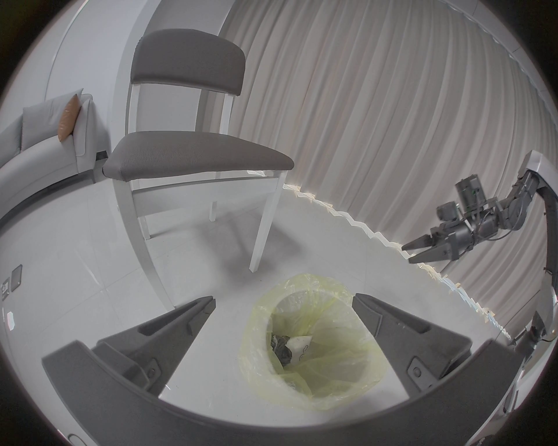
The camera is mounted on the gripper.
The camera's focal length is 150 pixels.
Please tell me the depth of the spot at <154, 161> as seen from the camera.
15.0 centimeters
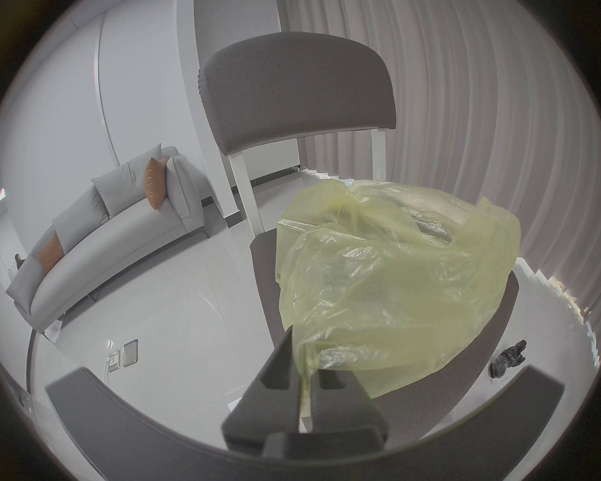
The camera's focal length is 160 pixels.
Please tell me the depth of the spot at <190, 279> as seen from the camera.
83.1 centimeters
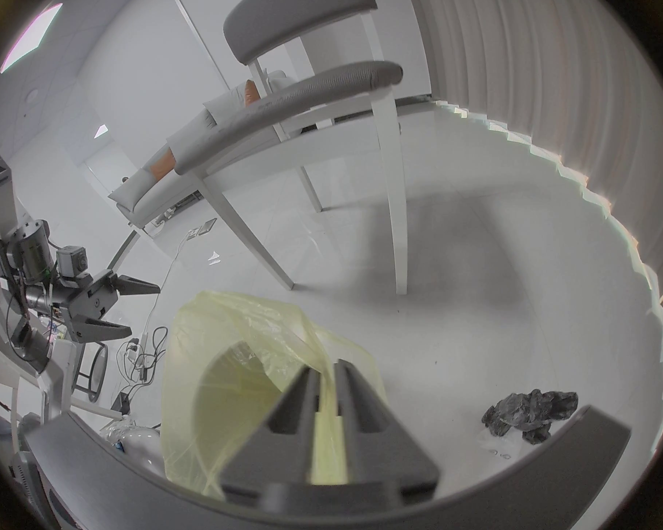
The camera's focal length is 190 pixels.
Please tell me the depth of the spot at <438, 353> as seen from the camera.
34.4 centimeters
